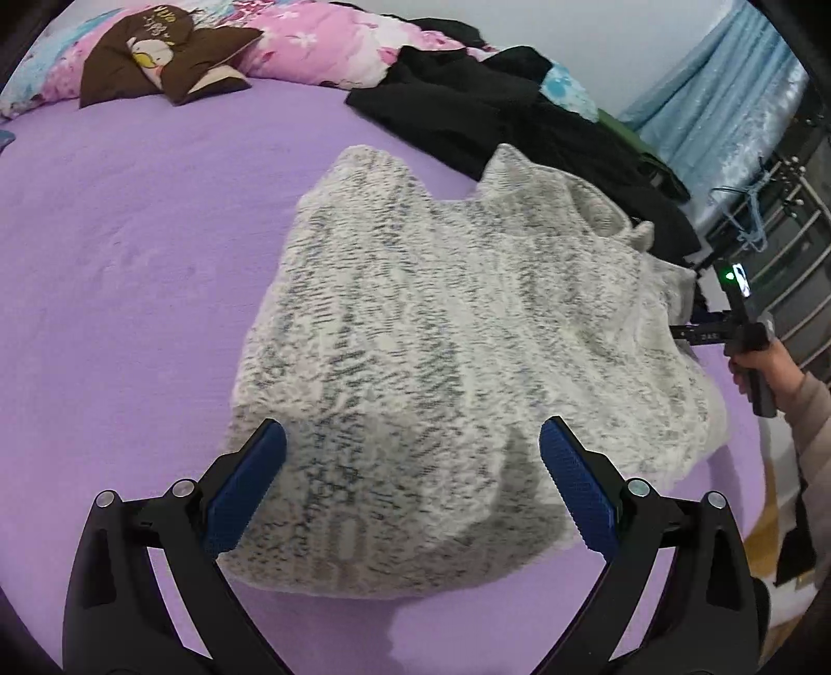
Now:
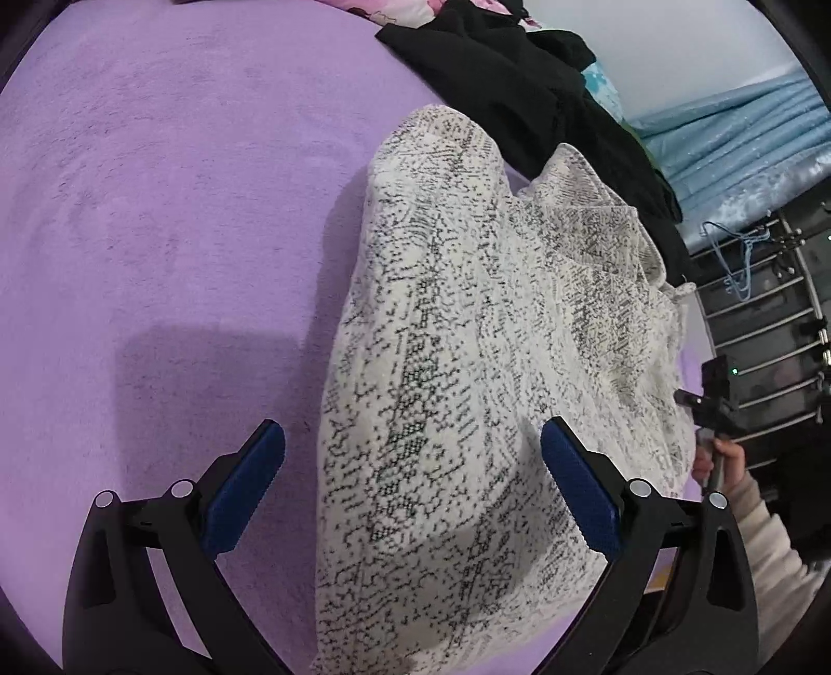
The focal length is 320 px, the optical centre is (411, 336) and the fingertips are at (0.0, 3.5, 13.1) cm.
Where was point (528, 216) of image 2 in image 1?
[470, 212]
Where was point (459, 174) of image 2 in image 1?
[362, 186]
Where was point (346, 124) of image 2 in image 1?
[310, 179]
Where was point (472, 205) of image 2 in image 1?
[368, 204]
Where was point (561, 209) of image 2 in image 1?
[499, 197]
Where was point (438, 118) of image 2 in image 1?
[351, 153]
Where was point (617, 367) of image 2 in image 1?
[577, 318]
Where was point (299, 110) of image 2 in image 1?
[272, 176]
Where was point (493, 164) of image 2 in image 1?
[396, 173]
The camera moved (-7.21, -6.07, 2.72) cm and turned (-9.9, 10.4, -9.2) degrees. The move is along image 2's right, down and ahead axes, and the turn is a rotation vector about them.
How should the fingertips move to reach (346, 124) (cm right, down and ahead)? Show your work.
In image 1: (310, 179)
Lens distortion: large, but it mostly cancels out here
With the camera's turn undone = (310, 179) rotated by (9.9, -10.4, 9.2) degrees = (262, 64)
Disparity in x = 262 - 346 = -84 px
Pixels from centre = 262 - 411 = -149 px
Depth = (focal length × move right - pixels from centre × move ahead) / disparity = (320 × (-7.21) - (-149) × 2.72) / (-84) = (-2307.2 - (-405.28)) / (-84) = -1901.92 / (-84) = 22.6 cm
Right of the camera ≈ -5.6 cm
Down from the camera ≈ -18.2 cm
Offset = (right, down, depth) - fingertips = (-5.6, -18.2, 22.6) - (0.0, 3.5, 13.1) = (-5.6, -21.7, 9.5) cm
Would the fingertips close on that exact spot? no
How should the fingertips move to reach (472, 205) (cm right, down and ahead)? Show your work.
In image 1: (368, 204)
Lens distortion: small
With the camera's turn undone = (368, 204) rotated by (9.9, -10.4, 9.2) degrees = (329, 116)
Disparity in x = 329 - 472 = -143 px
Pixels from centre = 329 - 411 = -82 px
Depth = (focal length × move right - pixels from centre × move ahead) / disparity = (320 × (-7.21) - (-82) × 2.72) / (-143) = (-2307.2 - (-223.04)) / (-143) = -2084.16 / (-143) = 14.6 cm
Right of the camera ≈ 3.0 cm
Down from the camera ≈ -6.5 cm
Offset = (right, down, depth) - fingertips = (3.0, -6.5, 14.6) - (0.0, 3.5, 13.1) = (3.0, -10.0, 1.5) cm
Would the fingertips close on that exact spot? no
